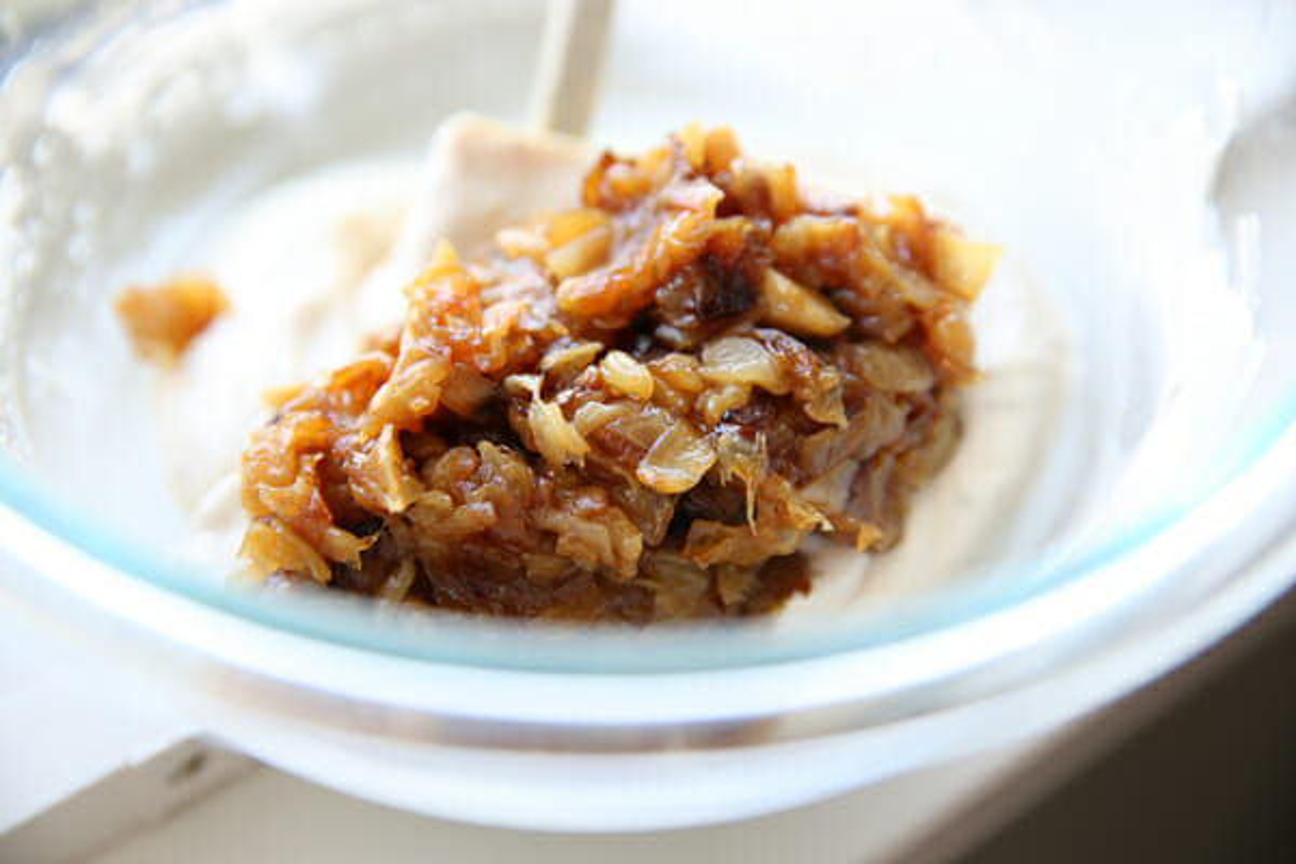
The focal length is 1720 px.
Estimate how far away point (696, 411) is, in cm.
22.8
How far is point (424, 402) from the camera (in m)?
0.225
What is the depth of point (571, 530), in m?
0.224
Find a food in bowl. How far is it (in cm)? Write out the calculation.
Location: (631, 400)
Edges: (249, 523), (988, 277)
Size in the image = √((988 − 249)² + (523 − 277)²) = 779 px
Physical size ≈ 10.5 cm
Depth = focal length × physical size / size in the image = 1720 × 10.5 / 779 = 23.2 cm
